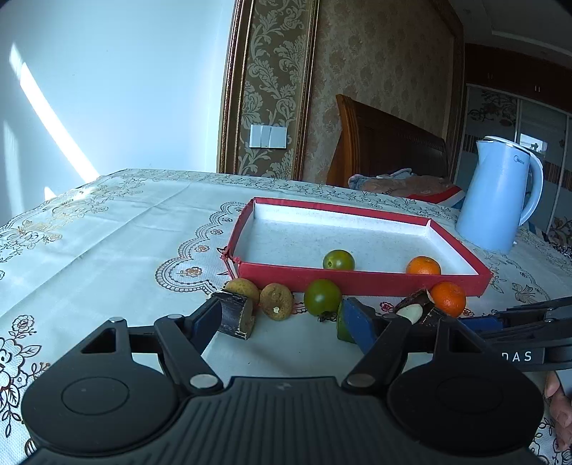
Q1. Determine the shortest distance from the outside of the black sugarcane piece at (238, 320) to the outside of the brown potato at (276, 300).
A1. 0.017 m.

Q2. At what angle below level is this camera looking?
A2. 24°.

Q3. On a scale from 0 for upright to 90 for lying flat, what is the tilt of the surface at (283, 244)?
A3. 88°.

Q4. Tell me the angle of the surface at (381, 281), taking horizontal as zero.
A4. 80°.

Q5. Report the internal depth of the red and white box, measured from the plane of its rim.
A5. 0.032 m.

